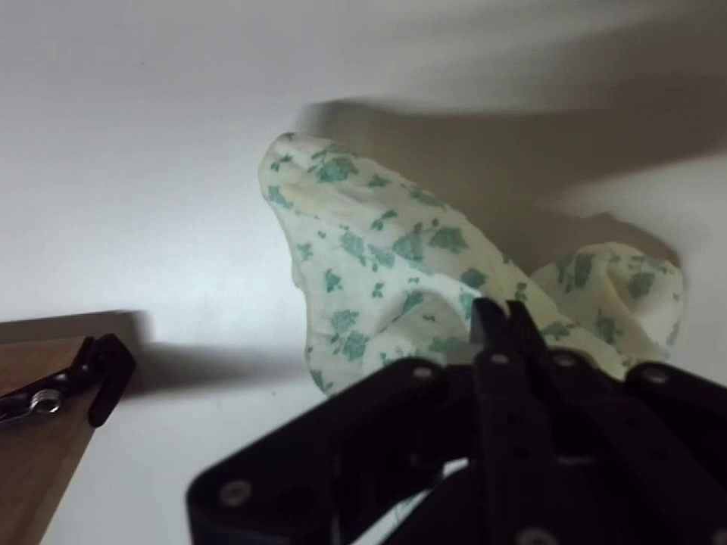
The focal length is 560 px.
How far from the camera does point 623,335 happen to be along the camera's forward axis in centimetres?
20.9

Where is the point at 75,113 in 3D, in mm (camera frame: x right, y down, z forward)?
(-132, -73, 266)

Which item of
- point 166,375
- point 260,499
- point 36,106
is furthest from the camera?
point 166,375

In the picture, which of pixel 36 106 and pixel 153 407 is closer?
pixel 36 106

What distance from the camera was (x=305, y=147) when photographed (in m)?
0.215

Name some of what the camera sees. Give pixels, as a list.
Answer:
- cloth (375, 242)

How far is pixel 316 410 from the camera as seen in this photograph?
0.108m

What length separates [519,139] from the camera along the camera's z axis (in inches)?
9.96

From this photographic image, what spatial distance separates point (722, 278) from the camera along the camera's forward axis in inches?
10.52

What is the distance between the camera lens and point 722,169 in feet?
0.822

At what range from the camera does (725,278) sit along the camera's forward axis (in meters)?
0.267

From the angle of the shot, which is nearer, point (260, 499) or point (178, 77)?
point (260, 499)

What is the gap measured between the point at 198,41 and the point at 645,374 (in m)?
0.227

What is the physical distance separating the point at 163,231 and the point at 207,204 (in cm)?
2.6

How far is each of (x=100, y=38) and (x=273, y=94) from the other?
0.078m

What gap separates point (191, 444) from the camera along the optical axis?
1.039 feet

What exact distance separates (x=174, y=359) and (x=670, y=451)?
0.261 meters

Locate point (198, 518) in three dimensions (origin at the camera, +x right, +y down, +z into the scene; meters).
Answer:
(-0.024, 0.035, 0.081)
